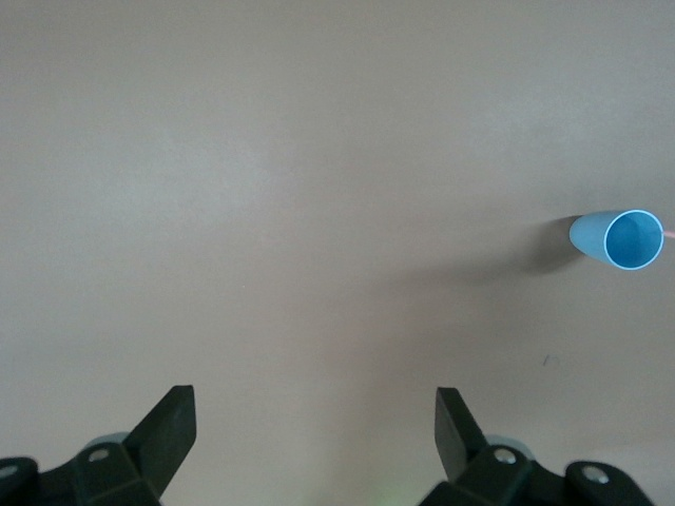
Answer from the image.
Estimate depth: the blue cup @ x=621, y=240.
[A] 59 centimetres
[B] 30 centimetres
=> [A]
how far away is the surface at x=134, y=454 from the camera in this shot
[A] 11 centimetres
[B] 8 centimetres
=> [A]
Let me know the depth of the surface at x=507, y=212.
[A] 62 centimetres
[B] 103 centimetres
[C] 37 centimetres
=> [A]
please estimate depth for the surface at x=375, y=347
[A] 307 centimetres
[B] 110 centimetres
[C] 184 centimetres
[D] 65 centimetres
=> [D]
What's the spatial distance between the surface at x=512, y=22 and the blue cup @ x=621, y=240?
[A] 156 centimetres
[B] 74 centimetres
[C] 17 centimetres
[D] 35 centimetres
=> [D]
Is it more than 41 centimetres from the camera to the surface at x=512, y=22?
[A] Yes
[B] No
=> [A]
